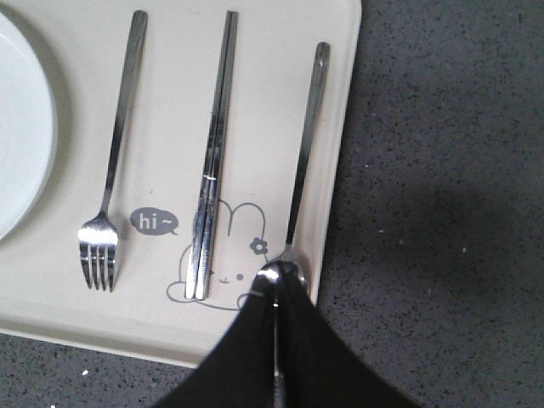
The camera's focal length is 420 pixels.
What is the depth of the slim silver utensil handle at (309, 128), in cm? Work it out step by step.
Real size ≈ 13.3 cm
Opposite edges: (291, 244), (324, 42)
Size in the image = √((324 − 291)² + (244 − 42)²) = 205 px
Distance from the camera = focal length × real size / size in the image = 420 × 13.3 / 205 = 27.2 cm
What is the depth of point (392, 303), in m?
0.269
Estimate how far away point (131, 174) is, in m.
0.281
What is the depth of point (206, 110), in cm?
27.9
